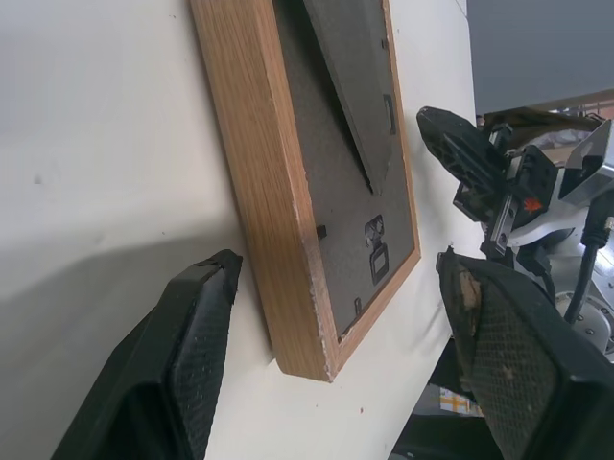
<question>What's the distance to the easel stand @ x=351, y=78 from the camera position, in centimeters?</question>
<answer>Looks like 12.5 cm.</answer>
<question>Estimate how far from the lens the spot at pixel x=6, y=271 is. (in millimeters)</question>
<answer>Maybe 69 mm.</answer>
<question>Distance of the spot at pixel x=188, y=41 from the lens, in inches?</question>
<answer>About 4.1 in from the camera.</answer>
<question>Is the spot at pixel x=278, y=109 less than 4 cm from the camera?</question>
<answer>No</answer>
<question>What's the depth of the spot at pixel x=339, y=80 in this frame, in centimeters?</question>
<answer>Somewhere near 11.5 cm.</answer>
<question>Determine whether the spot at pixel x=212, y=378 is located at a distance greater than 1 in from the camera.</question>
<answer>Yes</answer>
